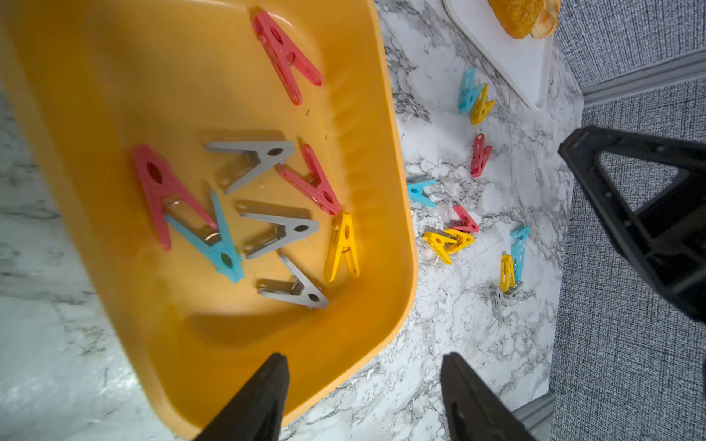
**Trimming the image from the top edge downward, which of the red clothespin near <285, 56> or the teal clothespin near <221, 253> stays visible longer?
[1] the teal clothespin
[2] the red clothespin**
[1]

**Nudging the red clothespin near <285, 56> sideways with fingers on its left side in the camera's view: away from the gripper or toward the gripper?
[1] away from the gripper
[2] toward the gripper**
[2]

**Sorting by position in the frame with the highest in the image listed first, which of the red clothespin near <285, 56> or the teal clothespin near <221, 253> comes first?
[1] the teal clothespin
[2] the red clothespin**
[2]

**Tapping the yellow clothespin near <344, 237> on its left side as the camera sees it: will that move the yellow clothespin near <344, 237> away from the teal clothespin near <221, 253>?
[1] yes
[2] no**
[1]

